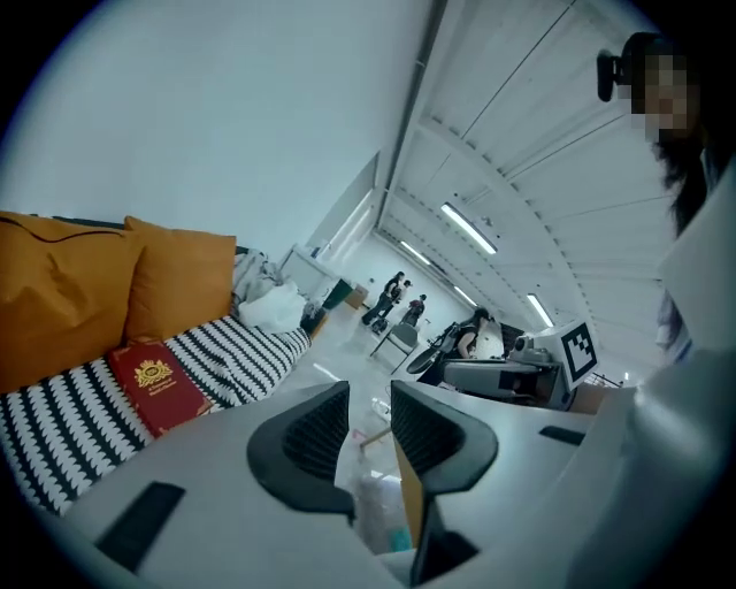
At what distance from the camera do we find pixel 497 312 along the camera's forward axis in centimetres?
525.8

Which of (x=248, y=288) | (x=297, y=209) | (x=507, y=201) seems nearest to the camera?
(x=248, y=288)

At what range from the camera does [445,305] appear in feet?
16.626

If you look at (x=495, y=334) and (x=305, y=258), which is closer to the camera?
(x=305, y=258)

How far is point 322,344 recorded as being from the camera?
2005mm

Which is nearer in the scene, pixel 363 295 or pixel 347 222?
pixel 347 222

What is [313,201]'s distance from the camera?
51.74 inches

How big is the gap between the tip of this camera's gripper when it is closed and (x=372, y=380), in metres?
2.070

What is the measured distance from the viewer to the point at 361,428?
1.130 metres

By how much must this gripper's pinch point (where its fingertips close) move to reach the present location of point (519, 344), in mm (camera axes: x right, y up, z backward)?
(197, -7, -77)

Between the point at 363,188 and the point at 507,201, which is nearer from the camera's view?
the point at 507,201

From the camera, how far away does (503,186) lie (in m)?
1.492

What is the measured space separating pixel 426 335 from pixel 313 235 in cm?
440.2

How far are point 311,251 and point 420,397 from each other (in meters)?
1.822

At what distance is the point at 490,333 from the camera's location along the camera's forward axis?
16.654 ft

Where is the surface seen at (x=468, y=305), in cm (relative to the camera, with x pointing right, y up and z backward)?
(321.6, -16.5, -508.8)

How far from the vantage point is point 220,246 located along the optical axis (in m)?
0.582

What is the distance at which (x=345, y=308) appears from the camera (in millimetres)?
4428

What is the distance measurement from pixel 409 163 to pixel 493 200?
1471mm

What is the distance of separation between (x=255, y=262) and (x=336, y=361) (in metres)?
1.351

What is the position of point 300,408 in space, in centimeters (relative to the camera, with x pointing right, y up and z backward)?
(-2.9, -4.7, -6.5)

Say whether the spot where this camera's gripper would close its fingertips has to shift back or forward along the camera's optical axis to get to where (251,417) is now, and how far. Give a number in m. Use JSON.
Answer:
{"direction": "back", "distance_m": 0.056}

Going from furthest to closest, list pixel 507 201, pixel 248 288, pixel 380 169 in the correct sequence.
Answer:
pixel 380 169 → pixel 507 201 → pixel 248 288

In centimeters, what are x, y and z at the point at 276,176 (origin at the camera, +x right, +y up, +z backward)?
(-48.5, 65.8, -74.0)

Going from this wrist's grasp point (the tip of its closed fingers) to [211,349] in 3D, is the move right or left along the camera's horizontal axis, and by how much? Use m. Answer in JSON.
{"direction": "left", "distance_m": 0.590}

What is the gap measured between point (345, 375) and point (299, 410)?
182.1 centimetres

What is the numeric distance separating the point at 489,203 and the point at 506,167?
74.0cm
